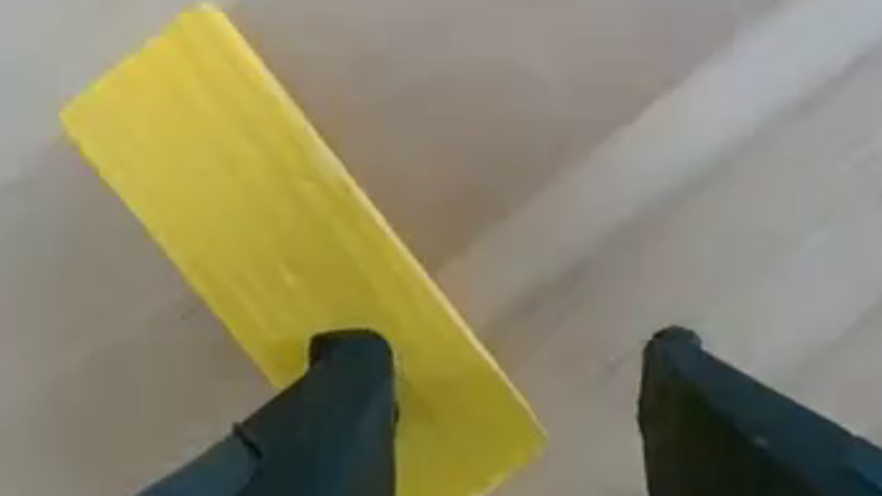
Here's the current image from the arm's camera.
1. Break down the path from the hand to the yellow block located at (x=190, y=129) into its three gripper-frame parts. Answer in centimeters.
left by 3.7, up by 3.5, back by 0.8
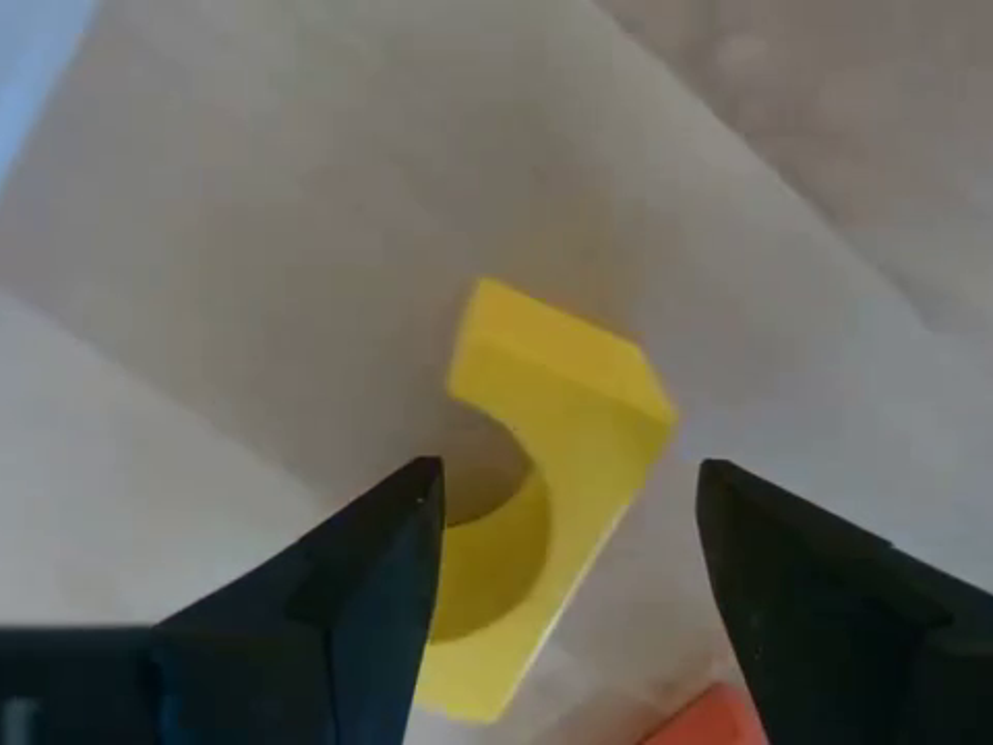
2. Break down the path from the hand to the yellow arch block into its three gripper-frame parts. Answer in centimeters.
left by 0.6, up by 2.4, back by 1.1
